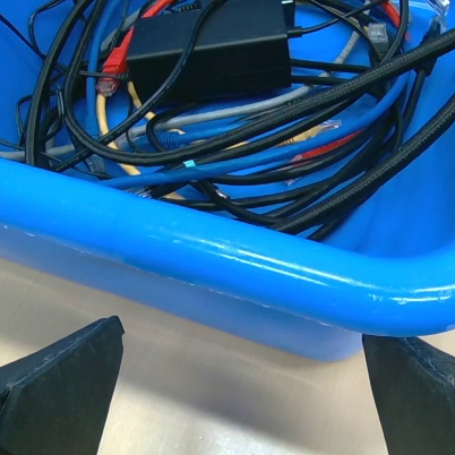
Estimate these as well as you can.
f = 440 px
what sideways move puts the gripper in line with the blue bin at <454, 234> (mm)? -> right: 53 millimetres
